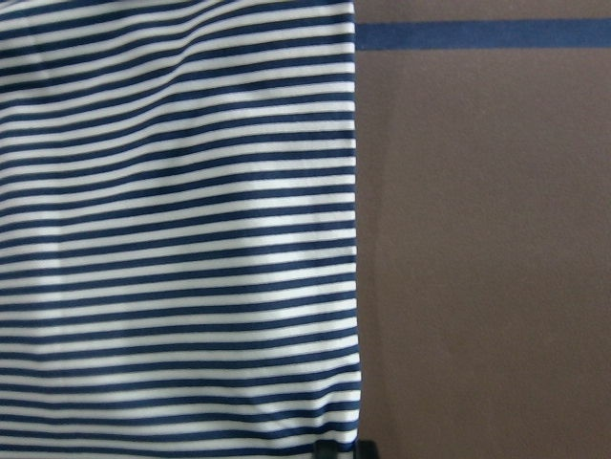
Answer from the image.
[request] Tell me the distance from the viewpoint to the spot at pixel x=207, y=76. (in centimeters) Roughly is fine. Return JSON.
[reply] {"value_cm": 16}
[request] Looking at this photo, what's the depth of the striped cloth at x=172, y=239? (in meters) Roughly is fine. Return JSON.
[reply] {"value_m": 0.16}
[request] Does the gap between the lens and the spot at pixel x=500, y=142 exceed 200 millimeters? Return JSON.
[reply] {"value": false}
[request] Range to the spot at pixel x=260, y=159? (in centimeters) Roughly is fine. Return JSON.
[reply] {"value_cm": 16}
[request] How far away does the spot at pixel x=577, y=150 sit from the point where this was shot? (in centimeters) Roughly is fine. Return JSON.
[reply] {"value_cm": 15}
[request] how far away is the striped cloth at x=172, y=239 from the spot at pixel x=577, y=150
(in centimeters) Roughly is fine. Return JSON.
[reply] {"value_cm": 15}
